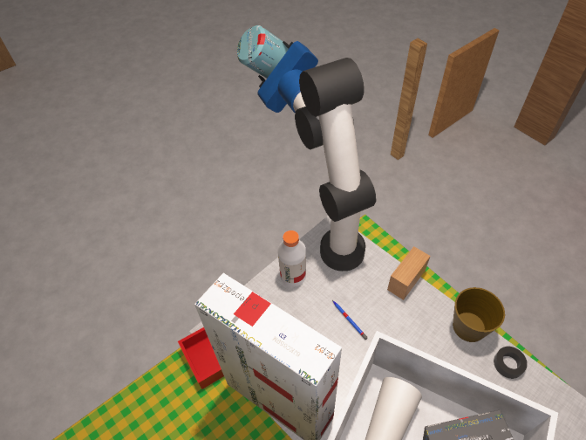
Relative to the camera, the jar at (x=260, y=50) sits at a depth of 0.93 meters.
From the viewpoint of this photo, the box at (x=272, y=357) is 0.59 meters away.
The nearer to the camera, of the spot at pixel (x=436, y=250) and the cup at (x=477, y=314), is the cup at (x=477, y=314).
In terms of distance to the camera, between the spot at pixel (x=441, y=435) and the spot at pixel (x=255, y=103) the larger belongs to the spot at pixel (x=255, y=103).
